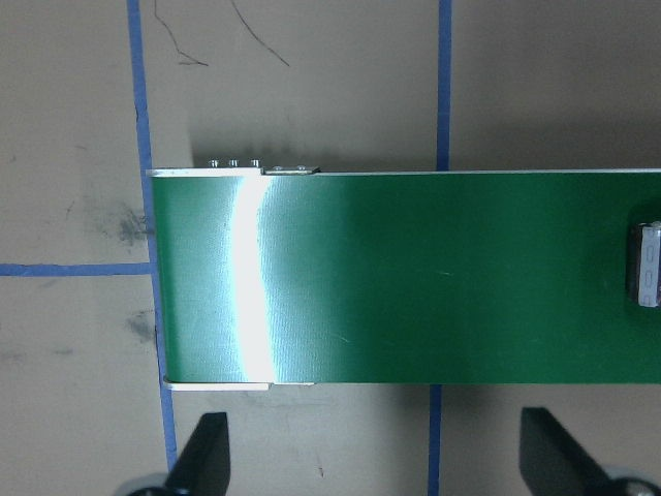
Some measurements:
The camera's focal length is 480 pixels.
Behind the spot at x=354, y=221, at a greater camera distance, sits the spot at x=510, y=444, by 99 millimeters.
For the spot at x=138, y=207 versus the spot at x=616, y=282, the deeper object is the spot at x=138, y=207.
From the viewpoint of this photo, the spot at x=293, y=165 is 393 millimeters away.
From the viewpoint of this photo, the spot at x=620, y=130 is 379 millimeters away.
The camera depth at the spot at x=360, y=128 is 386 millimeters.
The actual distance between the spot at x=510, y=444 and the spot at x=354, y=221 is close to 263 millimeters.
